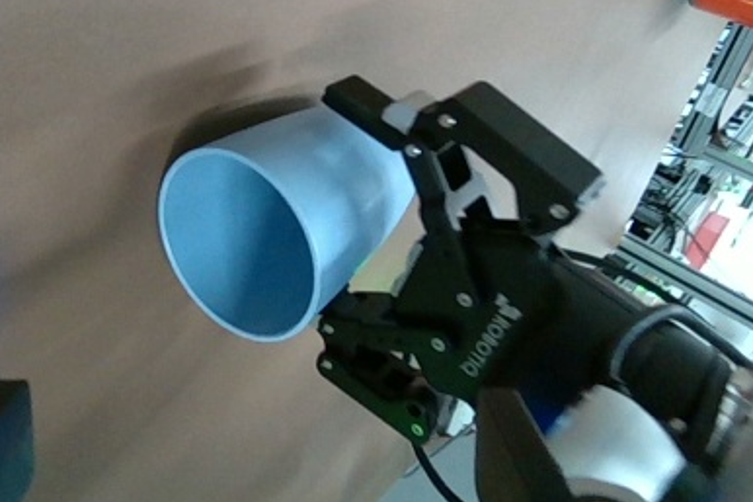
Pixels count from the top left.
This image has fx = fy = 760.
Compute the depth of the cup @ (x=311, y=168) in camera coordinates.
A: 2.64 m
B: 0.28 m
C: 0.59 m
D: 1.25 m
Answer:
B: 0.28 m
Which vertical way does the arm shift, in its camera's picture, to aim straight at the cup @ (x=311, y=168)?
A: up
B: down
Answer:
A: up
